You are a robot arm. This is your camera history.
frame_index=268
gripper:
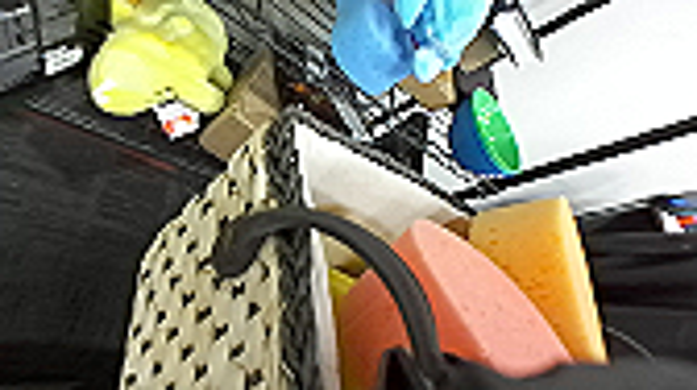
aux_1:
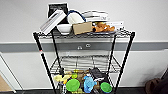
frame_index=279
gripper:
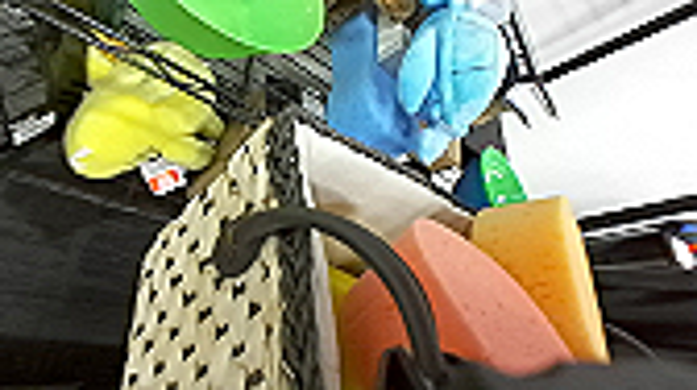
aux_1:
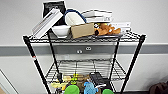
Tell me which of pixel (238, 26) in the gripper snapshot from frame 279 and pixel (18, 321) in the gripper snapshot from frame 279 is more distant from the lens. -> pixel (18, 321) in the gripper snapshot from frame 279
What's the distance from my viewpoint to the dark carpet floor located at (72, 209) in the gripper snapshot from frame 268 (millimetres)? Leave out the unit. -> 743
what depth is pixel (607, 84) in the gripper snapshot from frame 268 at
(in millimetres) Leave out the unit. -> 1043
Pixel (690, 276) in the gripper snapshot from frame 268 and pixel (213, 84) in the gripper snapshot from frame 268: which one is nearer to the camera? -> pixel (213, 84) in the gripper snapshot from frame 268
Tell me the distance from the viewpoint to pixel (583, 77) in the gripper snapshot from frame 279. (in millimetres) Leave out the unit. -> 888
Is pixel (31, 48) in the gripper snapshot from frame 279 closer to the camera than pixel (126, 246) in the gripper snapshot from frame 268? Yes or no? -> yes
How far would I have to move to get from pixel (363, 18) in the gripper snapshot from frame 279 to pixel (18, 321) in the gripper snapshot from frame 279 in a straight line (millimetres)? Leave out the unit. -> 758
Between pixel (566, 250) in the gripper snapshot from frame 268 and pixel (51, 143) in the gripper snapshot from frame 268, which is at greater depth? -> pixel (51, 143) in the gripper snapshot from frame 268
